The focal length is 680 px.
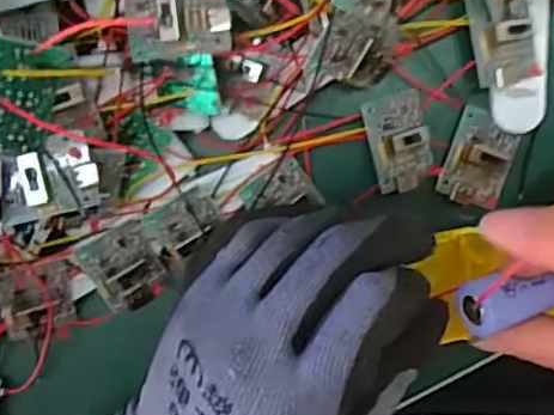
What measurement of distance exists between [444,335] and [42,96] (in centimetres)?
15.3

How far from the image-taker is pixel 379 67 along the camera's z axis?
253 mm

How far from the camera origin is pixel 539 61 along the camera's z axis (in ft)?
0.842

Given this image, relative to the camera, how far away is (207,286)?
22.8cm

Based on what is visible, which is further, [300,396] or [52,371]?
[52,371]

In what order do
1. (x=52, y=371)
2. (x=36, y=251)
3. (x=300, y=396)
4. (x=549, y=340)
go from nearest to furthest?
1. (x=300, y=396)
2. (x=549, y=340)
3. (x=36, y=251)
4. (x=52, y=371)

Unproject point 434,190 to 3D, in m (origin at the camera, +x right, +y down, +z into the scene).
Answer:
(0.062, -0.007, 0.265)

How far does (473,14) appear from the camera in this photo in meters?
0.246

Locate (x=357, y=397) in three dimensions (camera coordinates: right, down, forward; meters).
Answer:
(0.024, 0.057, 0.208)

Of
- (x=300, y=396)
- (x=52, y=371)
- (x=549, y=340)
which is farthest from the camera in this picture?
(x=52, y=371)

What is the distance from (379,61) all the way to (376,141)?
30 mm

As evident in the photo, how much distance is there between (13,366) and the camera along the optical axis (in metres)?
0.286

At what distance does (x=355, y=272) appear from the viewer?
208 millimetres

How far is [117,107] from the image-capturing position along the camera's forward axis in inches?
9.57

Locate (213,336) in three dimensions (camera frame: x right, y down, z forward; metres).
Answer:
(-0.020, 0.040, 0.215)

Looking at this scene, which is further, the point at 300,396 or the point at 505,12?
the point at 505,12

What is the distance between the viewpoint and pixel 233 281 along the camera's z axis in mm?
223

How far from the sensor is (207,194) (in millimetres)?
260

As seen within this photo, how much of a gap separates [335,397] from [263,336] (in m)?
0.028

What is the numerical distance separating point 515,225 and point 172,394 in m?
0.122

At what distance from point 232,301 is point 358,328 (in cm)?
4.3

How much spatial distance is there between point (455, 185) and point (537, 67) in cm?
5.5

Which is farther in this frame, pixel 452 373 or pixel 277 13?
pixel 452 373
